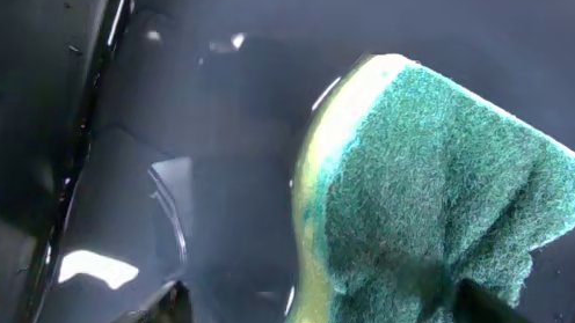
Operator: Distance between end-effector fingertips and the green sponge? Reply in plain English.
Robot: About 4 cm from the green sponge.
